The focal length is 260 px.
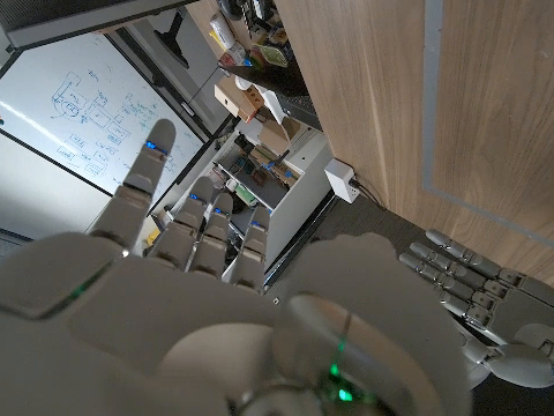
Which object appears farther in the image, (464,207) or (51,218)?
(51,218)

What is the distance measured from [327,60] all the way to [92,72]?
1.607 metres

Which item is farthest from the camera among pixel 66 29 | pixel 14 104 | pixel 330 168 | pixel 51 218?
pixel 51 218

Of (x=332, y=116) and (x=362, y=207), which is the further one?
(x=362, y=207)

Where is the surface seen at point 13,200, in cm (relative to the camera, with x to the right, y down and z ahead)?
(-185.2, -5.0, 160.8)

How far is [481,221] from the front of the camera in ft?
1.839

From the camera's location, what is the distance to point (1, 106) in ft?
4.033

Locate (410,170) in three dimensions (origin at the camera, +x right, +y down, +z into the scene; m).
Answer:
(0.283, -0.074, 0.590)

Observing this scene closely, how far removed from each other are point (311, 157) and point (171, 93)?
1125mm

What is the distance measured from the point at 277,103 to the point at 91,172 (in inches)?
55.57

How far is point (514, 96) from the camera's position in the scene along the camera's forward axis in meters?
0.328

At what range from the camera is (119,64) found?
151.9 centimetres

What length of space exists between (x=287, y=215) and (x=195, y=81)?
47.31 inches

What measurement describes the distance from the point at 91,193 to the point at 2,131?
72.9cm

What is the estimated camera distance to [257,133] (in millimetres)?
2187

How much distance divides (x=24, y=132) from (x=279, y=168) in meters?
1.698

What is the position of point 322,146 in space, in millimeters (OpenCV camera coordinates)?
(336, -434, 2013)

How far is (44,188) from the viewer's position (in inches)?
67.24

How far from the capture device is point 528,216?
0.467 meters

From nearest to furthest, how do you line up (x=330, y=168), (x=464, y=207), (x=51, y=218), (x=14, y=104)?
(x=464, y=207) < (x=330, y=168) < (x=14, y=104) < (x=51, y=218)

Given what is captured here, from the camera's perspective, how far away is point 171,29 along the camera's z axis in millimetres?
1408

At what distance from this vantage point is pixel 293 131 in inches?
76.54

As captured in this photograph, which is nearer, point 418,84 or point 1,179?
point 418,84
